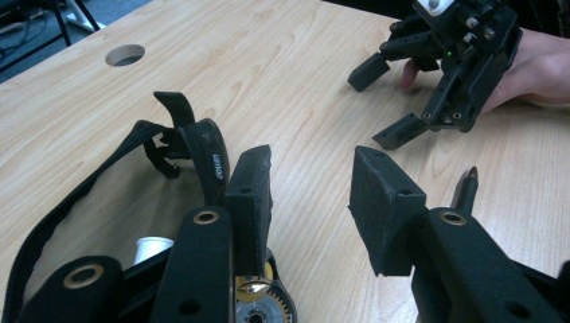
**Is it the surface at [448, 81] or the black strap at [81, 193] that's closer to the camera?
[1] the surface at [448, 81]
[2] the black strap at [81, 193]**
2

**Straight-line distance, the surface at [393, 77] to the black strap at [81, 193]?
[1] 12.2 inches
[2] 6.9 inches**
1

**quick q: the surface at [457, 67] farther from cam than the surface at [159, 63]?
[1] Yes
[2] No**
2

